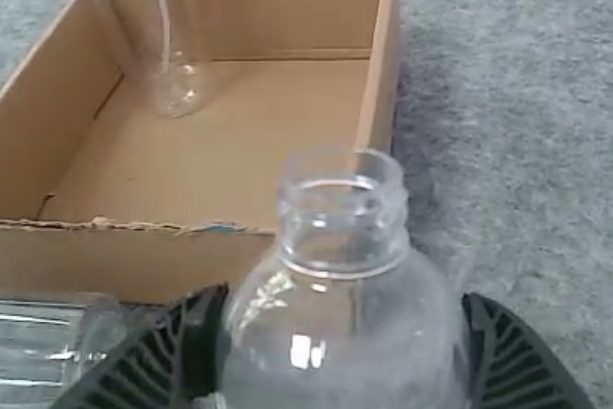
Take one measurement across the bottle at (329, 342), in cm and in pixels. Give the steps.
True size ≈ 4.1 cm
Edge pixels: (218, 342), (465, 342)
Apparent size = 465 - 218 = 247 px
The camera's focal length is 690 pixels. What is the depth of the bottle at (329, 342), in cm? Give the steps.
Distance = focal length * true size / apparent size = 690 * 4.1 / 247 = 11.5 cm
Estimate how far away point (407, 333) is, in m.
0.108
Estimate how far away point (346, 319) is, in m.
0.107
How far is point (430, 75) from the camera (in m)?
0.332
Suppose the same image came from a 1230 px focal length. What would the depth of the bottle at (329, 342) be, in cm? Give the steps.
Distance = focal length * true size / apparent size = 1230 * 4.1 / 247 = 20.4 cm
